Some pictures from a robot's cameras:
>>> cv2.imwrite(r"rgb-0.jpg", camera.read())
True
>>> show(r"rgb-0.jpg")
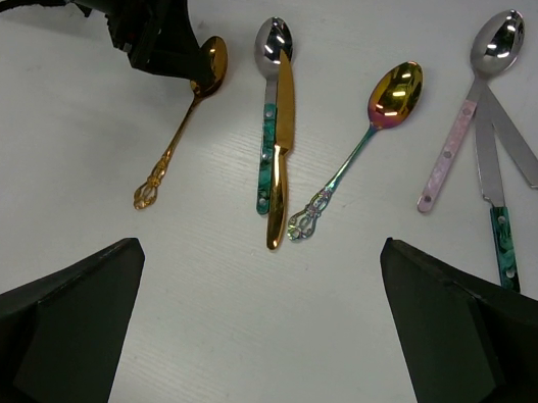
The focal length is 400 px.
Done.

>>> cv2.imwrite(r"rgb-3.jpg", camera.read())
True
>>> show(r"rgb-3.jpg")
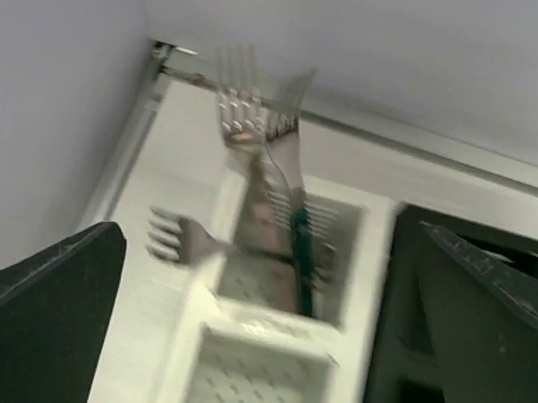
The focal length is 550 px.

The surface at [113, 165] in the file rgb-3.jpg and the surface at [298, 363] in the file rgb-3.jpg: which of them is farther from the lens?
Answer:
surface at [113, 165] in the file rgb-3.jpg
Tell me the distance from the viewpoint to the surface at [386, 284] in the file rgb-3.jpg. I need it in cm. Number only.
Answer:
32.1
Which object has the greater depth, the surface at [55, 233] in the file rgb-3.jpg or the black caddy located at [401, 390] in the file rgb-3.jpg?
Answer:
surface at [55, 233] in the file rgb-3.jpg
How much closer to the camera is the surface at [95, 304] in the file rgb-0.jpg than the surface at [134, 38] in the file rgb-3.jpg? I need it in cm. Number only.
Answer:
37.1
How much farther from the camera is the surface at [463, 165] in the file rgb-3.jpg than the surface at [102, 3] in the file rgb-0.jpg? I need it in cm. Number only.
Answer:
18.0
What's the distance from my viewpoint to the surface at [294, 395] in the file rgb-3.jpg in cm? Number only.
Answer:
40.8
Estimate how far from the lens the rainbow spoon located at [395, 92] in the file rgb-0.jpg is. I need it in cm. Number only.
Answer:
37.5
